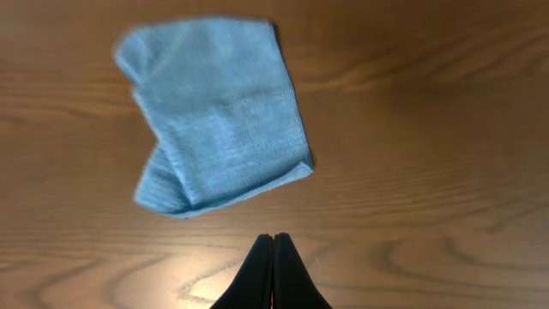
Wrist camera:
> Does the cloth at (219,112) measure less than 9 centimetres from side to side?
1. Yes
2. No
2
